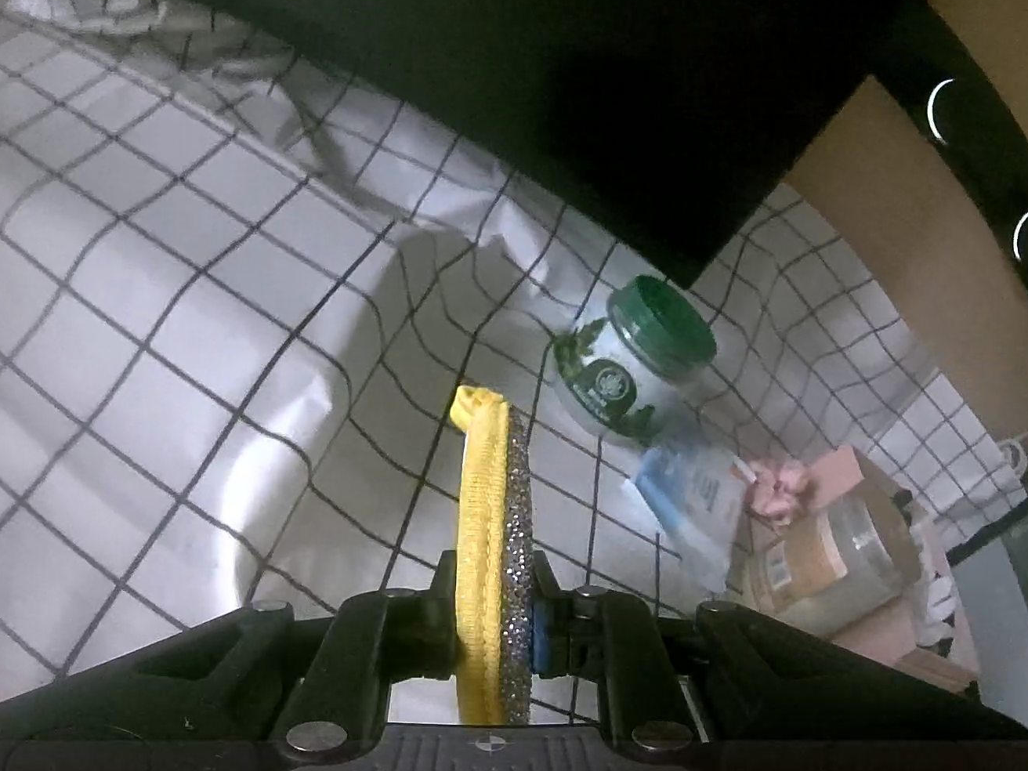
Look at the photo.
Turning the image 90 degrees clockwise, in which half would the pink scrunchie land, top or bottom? bottom
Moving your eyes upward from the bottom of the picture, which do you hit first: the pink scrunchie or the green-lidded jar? the pink scrunchie
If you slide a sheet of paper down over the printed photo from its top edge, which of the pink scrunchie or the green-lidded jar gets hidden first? the green-lidded jar
